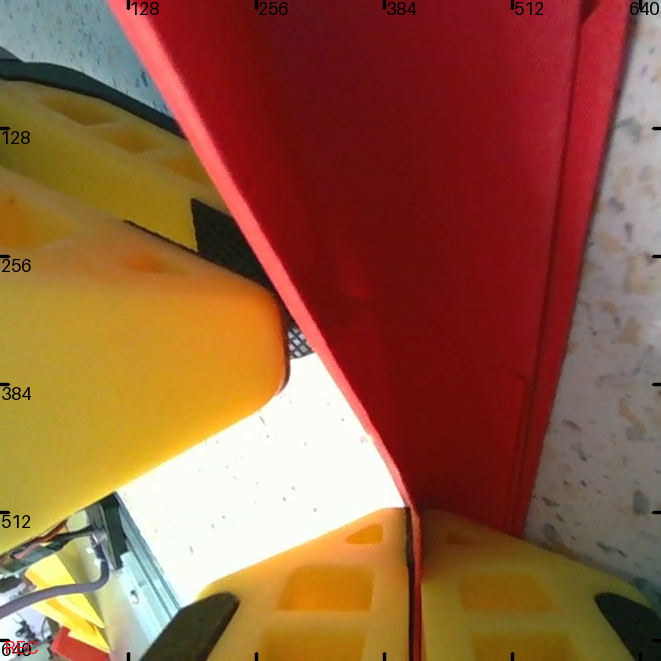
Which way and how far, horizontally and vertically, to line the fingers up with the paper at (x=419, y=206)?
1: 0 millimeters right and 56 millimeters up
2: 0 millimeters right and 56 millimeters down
1
